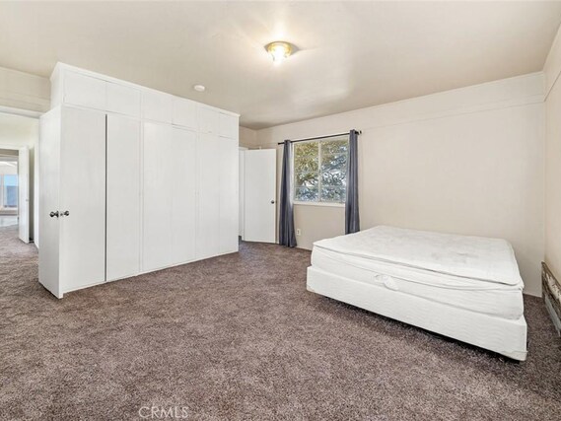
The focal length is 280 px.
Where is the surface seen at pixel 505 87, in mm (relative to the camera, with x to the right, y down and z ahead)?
(2612, -1438, 3412)

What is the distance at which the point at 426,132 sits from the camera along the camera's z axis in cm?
402

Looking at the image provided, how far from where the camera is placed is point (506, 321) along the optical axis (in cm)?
187

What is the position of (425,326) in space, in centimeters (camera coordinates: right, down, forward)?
(109, 88, 218)

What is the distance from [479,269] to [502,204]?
191cm

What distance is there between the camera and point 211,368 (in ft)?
5.81

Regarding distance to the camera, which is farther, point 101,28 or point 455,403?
point 101,28

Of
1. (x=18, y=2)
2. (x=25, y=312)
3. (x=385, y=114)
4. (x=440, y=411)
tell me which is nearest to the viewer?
(x=440, y=411)

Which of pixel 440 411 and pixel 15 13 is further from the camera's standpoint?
pixel 15 13

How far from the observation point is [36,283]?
3.21m

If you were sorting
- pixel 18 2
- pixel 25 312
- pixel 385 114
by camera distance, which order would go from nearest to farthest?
pixel 18 2, pixel 25 312, pixel 385 114

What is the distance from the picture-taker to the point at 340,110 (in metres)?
4.74

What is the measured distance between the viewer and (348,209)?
4674 millimetres

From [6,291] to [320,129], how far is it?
16.2 feet

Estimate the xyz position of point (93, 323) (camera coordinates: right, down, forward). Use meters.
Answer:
(-1.59, 0.96, 2.30)

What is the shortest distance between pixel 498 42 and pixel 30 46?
169 inches

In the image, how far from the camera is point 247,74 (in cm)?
323

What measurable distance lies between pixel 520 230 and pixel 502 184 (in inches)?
21.9

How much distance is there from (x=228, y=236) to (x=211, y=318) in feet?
8.13

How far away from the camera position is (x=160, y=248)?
3.85 meters

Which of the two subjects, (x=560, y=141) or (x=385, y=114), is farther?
(x=385, y=114)

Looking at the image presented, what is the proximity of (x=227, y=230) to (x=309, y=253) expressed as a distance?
151cm

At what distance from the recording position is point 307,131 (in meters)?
5.37
